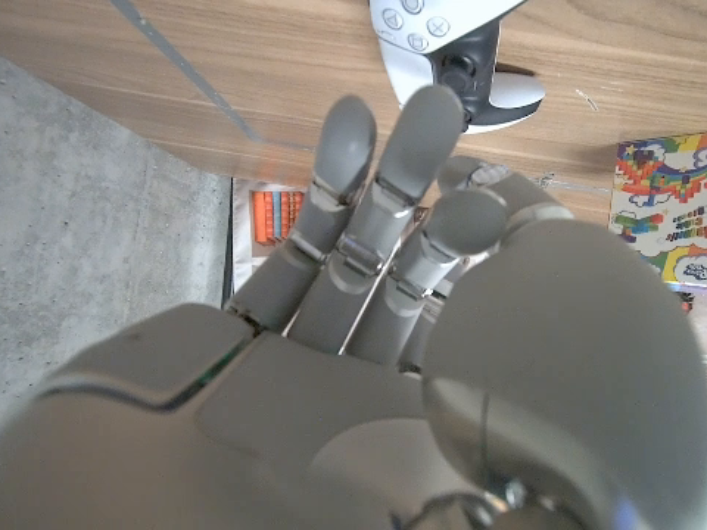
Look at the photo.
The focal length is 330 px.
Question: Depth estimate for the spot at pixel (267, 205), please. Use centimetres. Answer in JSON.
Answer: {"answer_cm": 77.8}

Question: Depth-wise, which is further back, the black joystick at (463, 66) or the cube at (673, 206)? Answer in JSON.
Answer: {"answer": "cube"}

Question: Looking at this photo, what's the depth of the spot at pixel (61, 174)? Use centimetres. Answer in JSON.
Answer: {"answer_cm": 49.1}

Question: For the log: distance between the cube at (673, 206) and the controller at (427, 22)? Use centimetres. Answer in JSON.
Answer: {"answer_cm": 27.9}

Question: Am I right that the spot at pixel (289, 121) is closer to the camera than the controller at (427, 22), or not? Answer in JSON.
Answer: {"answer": false}

